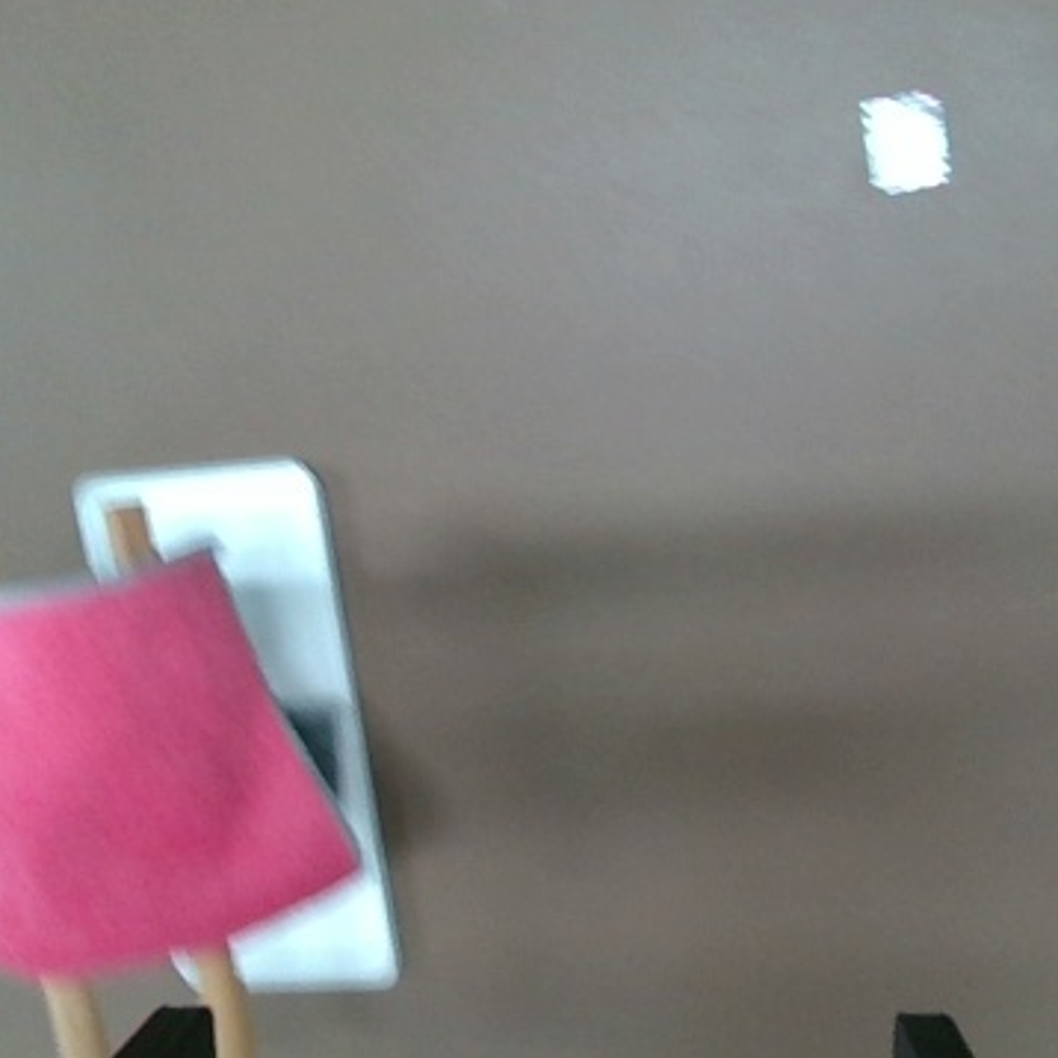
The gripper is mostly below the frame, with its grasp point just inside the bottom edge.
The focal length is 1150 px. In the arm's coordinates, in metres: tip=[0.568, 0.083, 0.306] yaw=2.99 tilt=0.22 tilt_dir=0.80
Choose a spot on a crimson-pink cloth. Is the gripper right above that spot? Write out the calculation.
Crimson-pink cloth: pixel (93, 769)
Going straight down, the gripper lands at: (706, 548)
Offset right in the picture: about -0.190 m
Offset up in the picture: about -0.044 m
Picture right, in the arm's axes = (cos(yaw), sin(yaw)) = (cos(2.99), sin(2.99)) = (-0.989, 0.151)
Picture up, in the arm's axes = (-sin(yaw), cos(yaw)) = (-0.151, -0.989)
Move = offset right * picture right + offset up * picture up = -0.190 * (-0.989, 0.151) + (-0.044) * (-0.151, -0.989) = (0.195, 0.015) m
New position = tip + move = (0.568, 0.083) + (0.195, 0.015) = (0.763, 0.098) m
Length of the move = sqrt(0.195^2 + 0.015^2) = 0.196 m
Lined up (within 0.02 m)? 0.196 >= 0.02, so no
